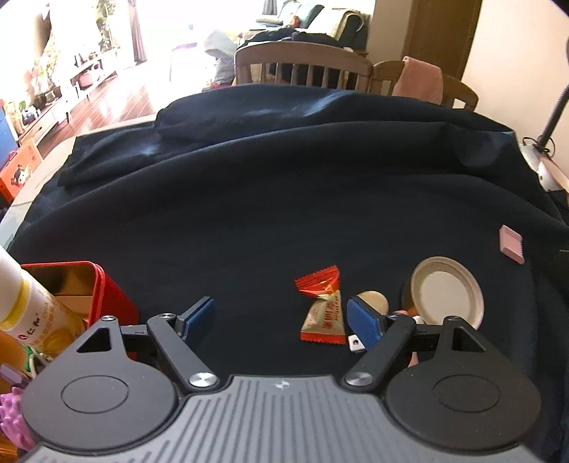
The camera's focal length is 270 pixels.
Which lies at the greater depth: the crinkly candy wrapper located at (322, 310) or the point at (79, 198)?
point at (79, 198)

What distance is the dark cloth located at (285, 199) from the camera at, in mm? Just the number.
258

The point at (296, 320) or the point at (487, 233): which one is farther away from the camera?
point at (487, 233)

Between the point at (142, 278) and the point at (237, 21), what's closest to the camera?
point at (142, 278)

Along the viewing direction, how far away is the point at (211, 48), in mm? Just the number.
1711

What's the depth of the point at (89, 48) in this frame, in mm? Just the number.
2139

